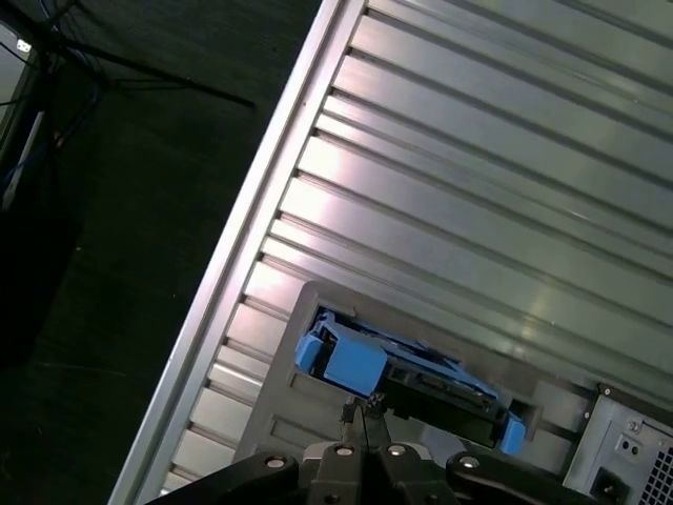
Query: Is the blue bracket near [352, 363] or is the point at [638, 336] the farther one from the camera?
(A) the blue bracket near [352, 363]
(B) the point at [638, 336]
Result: B
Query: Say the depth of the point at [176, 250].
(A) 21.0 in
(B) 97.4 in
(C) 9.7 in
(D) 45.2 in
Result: D
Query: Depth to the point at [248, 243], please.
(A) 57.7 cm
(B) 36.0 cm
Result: B
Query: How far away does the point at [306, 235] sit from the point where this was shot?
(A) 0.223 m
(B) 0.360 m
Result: B
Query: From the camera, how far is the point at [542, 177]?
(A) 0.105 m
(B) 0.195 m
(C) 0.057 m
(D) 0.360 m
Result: D
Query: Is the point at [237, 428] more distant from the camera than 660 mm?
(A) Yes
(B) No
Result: B
